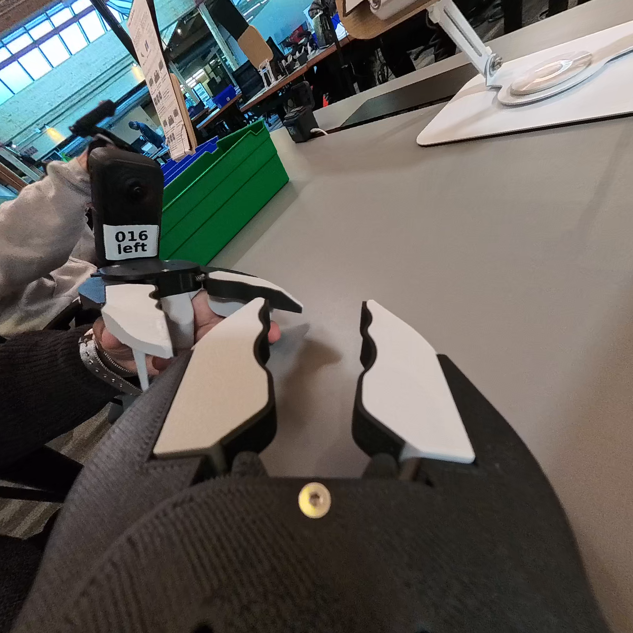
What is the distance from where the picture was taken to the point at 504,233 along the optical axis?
0.20 metres

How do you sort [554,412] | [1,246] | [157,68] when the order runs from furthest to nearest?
[157,68], [1,246], [554,412]

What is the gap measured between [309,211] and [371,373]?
34.4 centimetres

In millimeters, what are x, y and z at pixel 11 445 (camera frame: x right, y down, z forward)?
(-328, 139, 285)

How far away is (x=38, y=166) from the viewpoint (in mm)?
4684

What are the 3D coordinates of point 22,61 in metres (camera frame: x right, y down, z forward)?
(-4.747, -4.124, 4.289)

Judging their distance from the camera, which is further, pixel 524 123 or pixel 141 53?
pixel 141 53

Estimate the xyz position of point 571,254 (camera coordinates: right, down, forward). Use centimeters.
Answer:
(15.6, -3.8, 16.2)

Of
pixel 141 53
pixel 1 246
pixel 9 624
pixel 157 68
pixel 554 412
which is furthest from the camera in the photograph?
pixel 141 53

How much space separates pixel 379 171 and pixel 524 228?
217mm

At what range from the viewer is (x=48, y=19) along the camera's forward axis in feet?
13.99

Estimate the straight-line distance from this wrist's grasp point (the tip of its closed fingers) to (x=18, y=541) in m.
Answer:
0.35

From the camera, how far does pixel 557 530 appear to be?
0.05 meters

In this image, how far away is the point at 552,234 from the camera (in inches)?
6.93

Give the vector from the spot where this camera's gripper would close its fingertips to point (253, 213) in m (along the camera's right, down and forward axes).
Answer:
(-0.114, -0.179, 0.334)

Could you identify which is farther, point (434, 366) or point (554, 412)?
point (554, 412)

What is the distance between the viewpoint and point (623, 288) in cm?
13.8

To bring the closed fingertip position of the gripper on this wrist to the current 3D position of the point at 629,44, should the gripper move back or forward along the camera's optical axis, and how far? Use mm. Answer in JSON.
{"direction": "forward", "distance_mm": 92}

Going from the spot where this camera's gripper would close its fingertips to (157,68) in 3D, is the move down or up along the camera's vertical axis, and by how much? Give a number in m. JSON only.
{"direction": "up", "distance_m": 0.877}

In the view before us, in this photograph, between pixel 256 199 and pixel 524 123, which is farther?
pixel 256 199

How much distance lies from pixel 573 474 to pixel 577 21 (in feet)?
1.74

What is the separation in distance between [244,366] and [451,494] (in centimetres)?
6.3

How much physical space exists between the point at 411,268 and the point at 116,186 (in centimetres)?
23.0

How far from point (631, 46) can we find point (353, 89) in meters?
1.96

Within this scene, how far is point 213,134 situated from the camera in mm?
3974

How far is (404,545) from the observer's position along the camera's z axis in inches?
1.77

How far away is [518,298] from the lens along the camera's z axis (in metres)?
0.16
